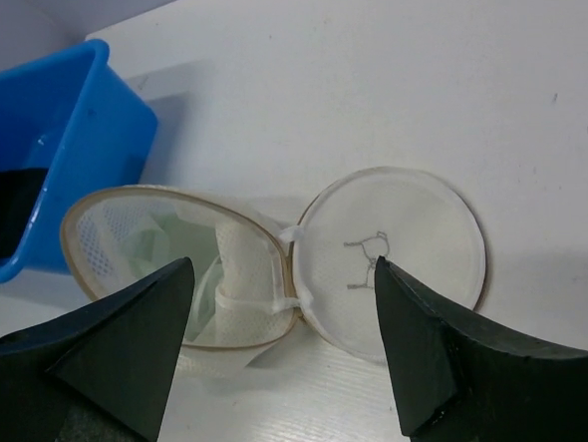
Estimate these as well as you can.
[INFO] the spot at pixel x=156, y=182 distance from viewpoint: 20.9 inches
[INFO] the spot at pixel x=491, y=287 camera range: 11.6 inches
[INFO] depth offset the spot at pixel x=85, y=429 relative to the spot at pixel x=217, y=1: -21.4 inches
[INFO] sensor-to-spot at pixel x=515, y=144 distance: 12.7 inches
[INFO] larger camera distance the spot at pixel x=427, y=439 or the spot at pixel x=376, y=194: The spot at pixel x=376, y=194
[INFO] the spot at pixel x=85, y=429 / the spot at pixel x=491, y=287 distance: 11.4 inches
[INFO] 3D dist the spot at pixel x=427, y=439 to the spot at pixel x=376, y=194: 11.4 inches
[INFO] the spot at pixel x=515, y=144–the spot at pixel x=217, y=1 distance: 20.2 inches
